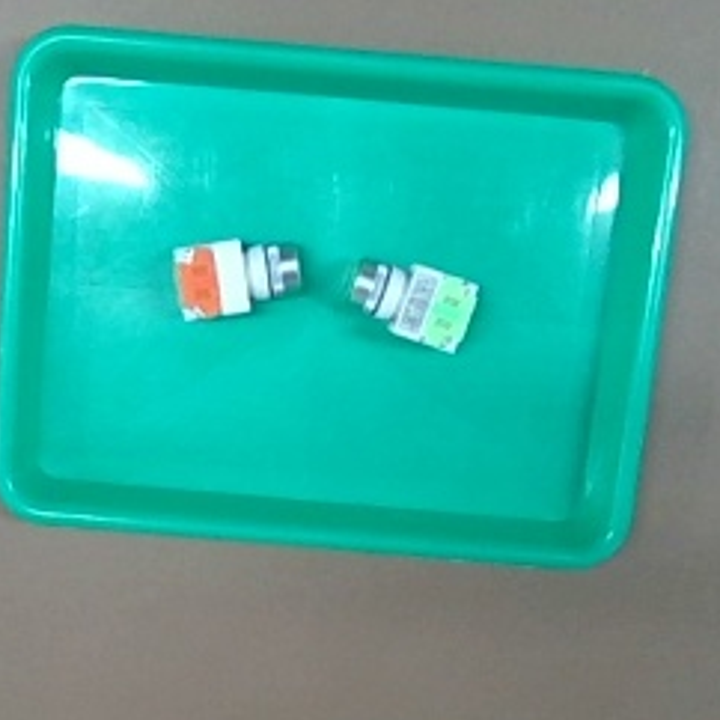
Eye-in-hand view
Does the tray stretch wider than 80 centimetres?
No.
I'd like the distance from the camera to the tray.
63.0 centimetres.
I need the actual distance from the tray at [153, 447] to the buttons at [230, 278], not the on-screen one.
10.6 centimetres.
